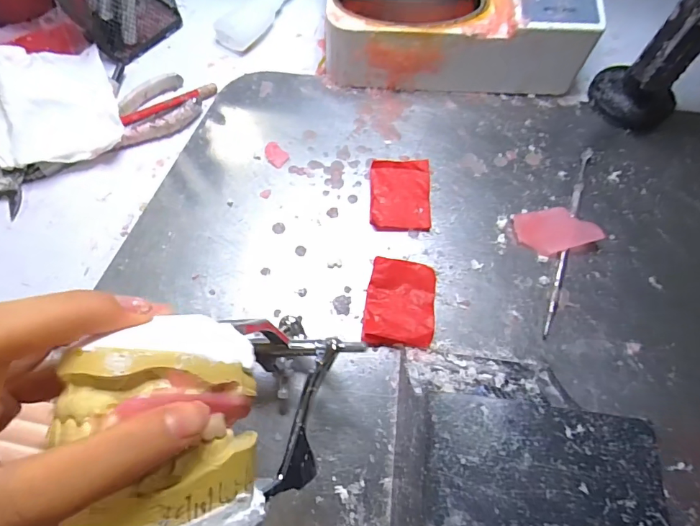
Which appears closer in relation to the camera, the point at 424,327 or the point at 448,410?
the point at 448,410

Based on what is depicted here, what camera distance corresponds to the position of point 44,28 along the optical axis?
1.154 ft

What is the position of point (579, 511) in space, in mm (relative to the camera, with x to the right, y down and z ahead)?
(78, 84, 152)

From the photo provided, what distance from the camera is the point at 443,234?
0.29m

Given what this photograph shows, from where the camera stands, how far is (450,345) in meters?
0.26

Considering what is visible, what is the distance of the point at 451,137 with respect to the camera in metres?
0.33

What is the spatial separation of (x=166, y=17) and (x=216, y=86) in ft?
0.30

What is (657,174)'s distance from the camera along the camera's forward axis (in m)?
0.32

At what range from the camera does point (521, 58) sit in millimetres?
325

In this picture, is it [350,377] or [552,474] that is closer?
[552,474]

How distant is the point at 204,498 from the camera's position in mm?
138

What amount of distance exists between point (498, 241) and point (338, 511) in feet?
0.62

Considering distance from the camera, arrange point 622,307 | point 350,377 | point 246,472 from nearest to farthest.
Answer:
point 246,472 → point 350,377 → point 622,307

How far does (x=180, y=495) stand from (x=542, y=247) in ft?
0.82

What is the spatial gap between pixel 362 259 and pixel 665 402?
19.1cm

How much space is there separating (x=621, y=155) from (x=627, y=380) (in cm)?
16.8

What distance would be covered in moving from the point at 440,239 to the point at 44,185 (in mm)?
283

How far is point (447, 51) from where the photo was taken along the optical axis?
314 mm

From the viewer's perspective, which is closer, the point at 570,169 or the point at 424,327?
the point at 424,327

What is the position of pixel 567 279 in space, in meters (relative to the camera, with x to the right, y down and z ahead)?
(0.137, 0.011, 0.282)

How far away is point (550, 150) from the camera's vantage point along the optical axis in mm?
327

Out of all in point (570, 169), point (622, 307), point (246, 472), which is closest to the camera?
point (246, 472)

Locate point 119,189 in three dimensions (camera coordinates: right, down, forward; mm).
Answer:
(-166, -53, 299)
